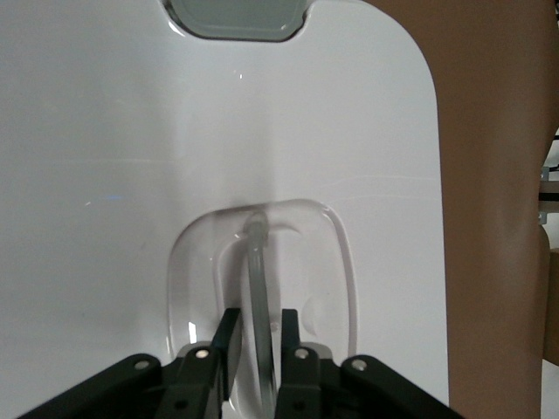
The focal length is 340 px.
Input: Estimate how far the surface at (113, 89) lies from the surface at (278, 365) in the physical scene.
Output: approx. 14.9 cm
Input: Note to self: check how much farther the surface at (377, 344) is from the camera than the surface at (113, 89).
Output: approx. 6.0 cm
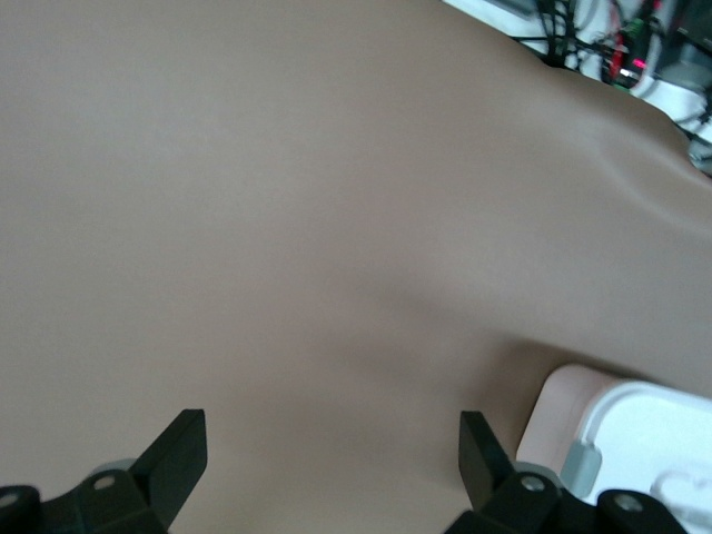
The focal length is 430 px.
Input: Estimate how far the surface at (569, 344) lies from the surface at (413, 456) in the physical scene.
Output: approx. 28.7 cm
